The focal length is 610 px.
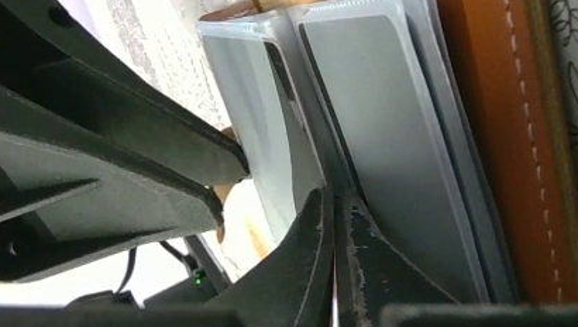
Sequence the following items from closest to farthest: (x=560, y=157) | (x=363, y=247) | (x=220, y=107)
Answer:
1. (x=560, y=157)
2. (x=363, y=247)
3. (x=220, y=107)

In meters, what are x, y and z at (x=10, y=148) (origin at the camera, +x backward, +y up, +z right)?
(-0.184, 0.005, -0.080)

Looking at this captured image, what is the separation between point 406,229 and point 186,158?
99 millimetres

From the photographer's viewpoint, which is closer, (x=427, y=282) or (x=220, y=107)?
(x=427, y=282)

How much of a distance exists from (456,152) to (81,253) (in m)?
0.14

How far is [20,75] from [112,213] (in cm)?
6.0

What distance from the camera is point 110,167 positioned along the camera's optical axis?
0.572ft

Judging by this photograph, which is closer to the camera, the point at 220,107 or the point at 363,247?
the point at 363,247

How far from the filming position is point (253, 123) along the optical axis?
0.568ft

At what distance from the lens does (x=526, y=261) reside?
9.0cm

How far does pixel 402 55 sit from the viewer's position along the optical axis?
93 millimetres

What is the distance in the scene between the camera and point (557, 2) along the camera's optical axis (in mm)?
70

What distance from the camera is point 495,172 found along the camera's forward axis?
8.9 centimetres

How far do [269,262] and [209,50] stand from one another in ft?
0.31

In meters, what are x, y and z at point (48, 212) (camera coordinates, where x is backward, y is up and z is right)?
(-0.197, -0.015, -0.074)

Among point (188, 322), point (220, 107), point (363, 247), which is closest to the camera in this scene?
point (188, 322)

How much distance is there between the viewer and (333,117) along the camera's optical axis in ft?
0.44

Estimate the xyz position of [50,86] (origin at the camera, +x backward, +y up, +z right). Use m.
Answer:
(-0.205, 0.025, -0.078)

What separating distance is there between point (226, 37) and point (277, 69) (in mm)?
23

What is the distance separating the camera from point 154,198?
7.07 inches

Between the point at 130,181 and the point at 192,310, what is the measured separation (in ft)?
0.49

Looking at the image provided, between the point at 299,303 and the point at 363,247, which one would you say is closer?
the point at 299,303

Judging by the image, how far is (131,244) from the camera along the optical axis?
19.3 centimetres
